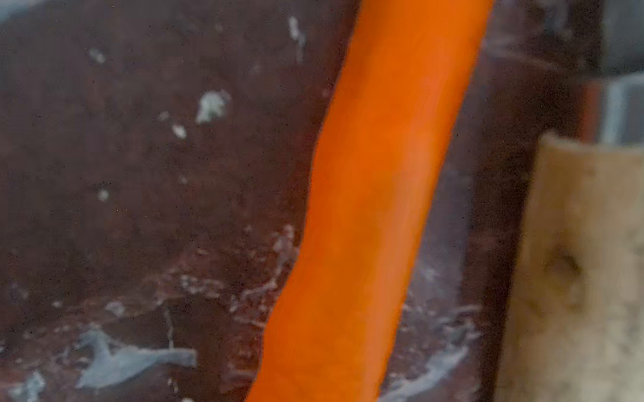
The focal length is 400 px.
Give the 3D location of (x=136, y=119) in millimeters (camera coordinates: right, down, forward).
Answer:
(-30, -12, 62)

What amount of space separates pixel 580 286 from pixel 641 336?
0.44 inches

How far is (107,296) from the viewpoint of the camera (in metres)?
0.071

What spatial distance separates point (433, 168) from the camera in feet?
0.217

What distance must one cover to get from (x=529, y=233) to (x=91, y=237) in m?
0.074

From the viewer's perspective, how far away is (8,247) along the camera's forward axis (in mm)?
65

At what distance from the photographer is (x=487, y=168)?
7.6 cm

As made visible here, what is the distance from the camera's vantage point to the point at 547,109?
74mm

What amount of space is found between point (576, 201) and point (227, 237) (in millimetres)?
54

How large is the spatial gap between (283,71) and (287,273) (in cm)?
3.3

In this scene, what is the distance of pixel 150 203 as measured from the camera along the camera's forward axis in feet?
0.219

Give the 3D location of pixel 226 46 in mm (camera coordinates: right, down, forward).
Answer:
(-15, -21, 62)

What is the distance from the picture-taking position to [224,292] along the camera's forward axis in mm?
75

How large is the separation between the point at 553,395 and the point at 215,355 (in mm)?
61

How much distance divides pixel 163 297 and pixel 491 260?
6.3cm

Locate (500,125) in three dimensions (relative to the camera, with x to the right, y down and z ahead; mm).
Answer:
(29, -11, 74)

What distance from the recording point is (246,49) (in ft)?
0.206

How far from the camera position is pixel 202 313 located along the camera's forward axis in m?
0.075
